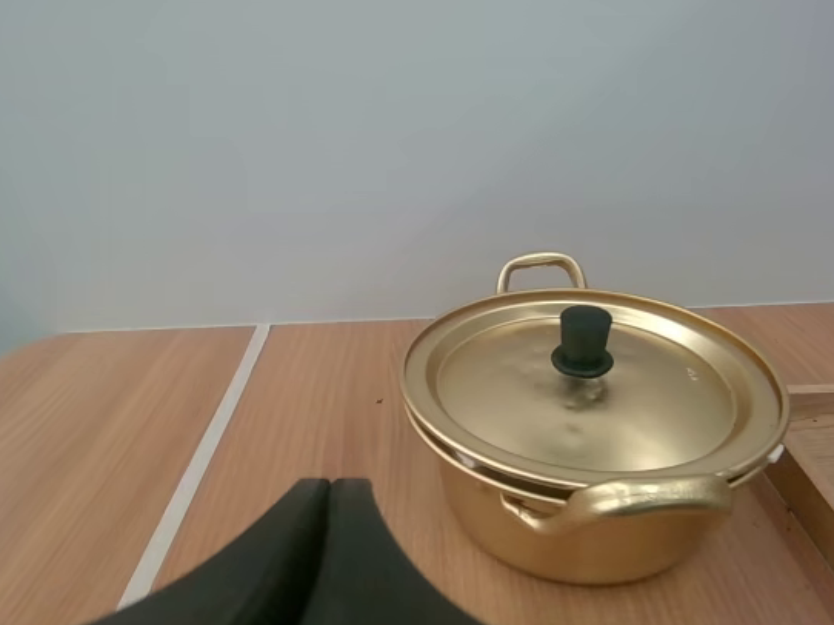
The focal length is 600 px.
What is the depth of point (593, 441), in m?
0.239
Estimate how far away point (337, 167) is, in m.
0.436
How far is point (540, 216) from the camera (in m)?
0.449
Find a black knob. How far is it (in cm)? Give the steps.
Position in the image: (582, 356)
Edges: (582, 305), (582, 377)
Span in pixels = 377 - 305 = 72 px
True span ~ 3.3 cm
Distance from the camera = focal length * true span / span in pixels = 600 * 3.3 / 72 = 27.5 cm
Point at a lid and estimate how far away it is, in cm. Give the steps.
Position in the image: (643, 390)
Edges: (435, 321), (757, 464)
Span in pixels = sqrt((757 - 435)**2 + (464 - 321)**2) = 352 px
True span ~ 16.8 cm
Distance from the camera = focal length * true span / span in pixels = 600 * 16.8 / 352 = 28.6 cm
